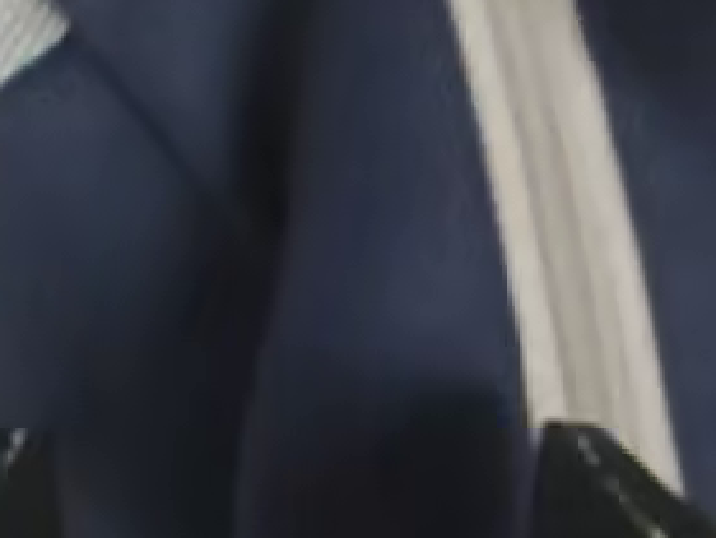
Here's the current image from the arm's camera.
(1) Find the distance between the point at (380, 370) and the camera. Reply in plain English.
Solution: From the viewpoint of this photo, the point at (380, 370) is 12.9 cm away.
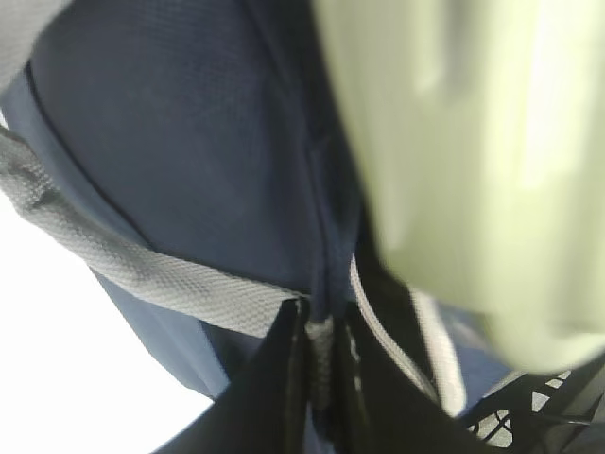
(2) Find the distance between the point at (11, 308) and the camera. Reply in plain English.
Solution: From the viewpoint of this photo, the point at (11, 308) is 30.7 cm away.
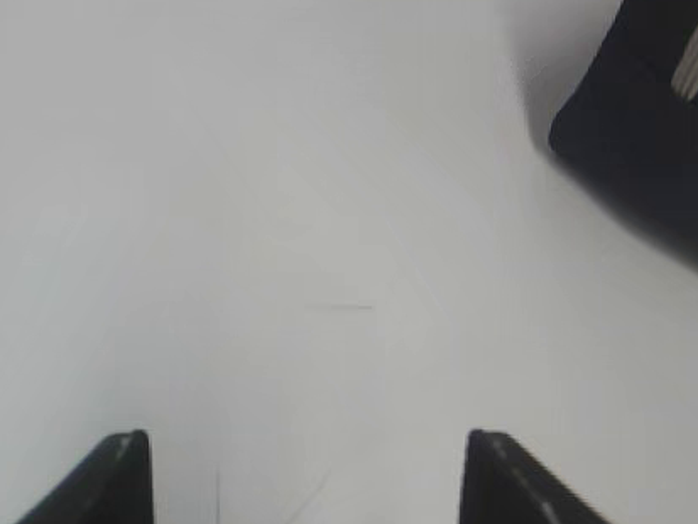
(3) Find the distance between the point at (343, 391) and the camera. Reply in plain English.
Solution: From the viewpoint of this photo, the point at (343, 391) is 44.5 cm away.
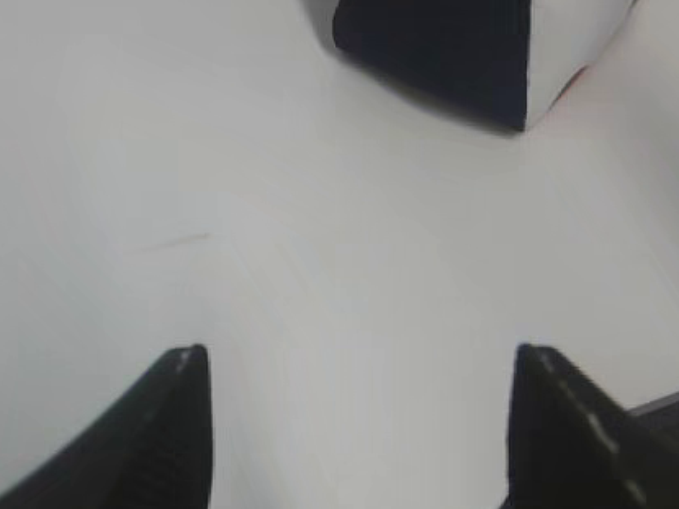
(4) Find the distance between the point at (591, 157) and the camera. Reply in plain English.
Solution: From the viewpoint of this photo, the point at (591, 157) is 49.5 cm away.
